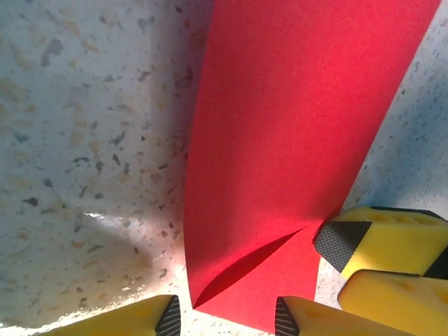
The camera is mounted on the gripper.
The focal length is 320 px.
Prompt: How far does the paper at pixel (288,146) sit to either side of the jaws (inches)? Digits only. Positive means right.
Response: +0.7

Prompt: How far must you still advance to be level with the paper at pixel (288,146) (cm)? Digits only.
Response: 2.9

